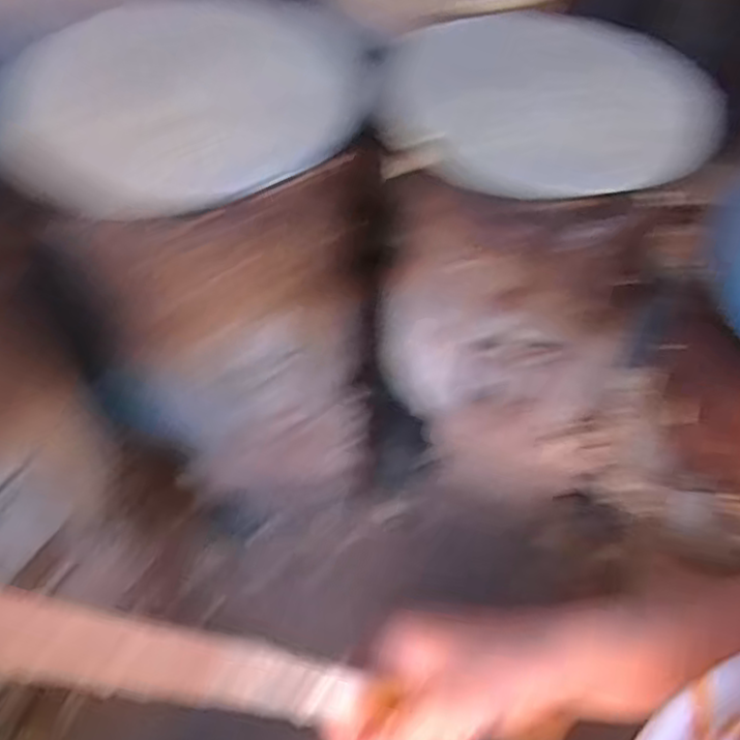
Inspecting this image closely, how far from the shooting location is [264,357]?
1.01m

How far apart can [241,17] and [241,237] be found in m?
0.28

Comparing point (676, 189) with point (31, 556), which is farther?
point (31, 556)

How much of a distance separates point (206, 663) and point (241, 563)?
1090 mm

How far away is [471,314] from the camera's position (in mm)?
1003

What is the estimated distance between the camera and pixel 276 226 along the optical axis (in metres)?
0.85

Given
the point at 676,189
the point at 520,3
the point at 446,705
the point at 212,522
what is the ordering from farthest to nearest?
the point at 212,522 > the point at 520,3 > the point at 676,189 > the point at 446,705

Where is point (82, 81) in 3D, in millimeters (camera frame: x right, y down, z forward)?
(-312, -316, 843)

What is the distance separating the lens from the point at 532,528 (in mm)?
1418

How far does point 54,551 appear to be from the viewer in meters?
1.00

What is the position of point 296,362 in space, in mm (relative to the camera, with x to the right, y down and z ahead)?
(-94, -13, 1035)

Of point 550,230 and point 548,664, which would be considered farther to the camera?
point 550,230

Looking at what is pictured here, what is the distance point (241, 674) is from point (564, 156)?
64.7 centimetres

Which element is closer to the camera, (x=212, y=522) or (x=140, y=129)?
(x=140, y=129)

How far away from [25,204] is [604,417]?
32.24 inches

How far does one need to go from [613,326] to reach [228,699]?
73.6cm

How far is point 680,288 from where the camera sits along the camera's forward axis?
3.015 ft

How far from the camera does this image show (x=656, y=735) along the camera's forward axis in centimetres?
33.7

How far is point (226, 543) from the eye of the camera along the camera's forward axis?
4.620ft

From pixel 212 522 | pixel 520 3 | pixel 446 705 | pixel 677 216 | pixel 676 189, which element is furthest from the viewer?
pixel 212 522

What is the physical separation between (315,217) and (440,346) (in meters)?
0.30

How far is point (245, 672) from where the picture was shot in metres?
0.37

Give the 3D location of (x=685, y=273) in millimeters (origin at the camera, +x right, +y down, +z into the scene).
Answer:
(387, -118, 922)
